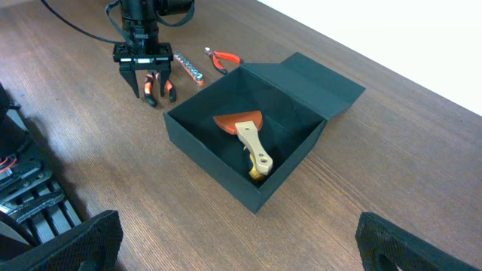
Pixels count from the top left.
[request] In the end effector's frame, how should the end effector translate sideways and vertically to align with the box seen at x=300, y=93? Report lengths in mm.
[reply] Go 111 millimeters right and 48 millimeters down.
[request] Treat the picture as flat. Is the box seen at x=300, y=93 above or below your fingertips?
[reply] In the picture, the box seen at x=300, y=93 is above the fingertips.
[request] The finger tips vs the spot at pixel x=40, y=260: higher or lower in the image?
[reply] The finger tips are higher in the image.
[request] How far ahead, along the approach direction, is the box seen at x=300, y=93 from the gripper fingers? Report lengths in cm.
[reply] Roughly 37.5 centimeters.
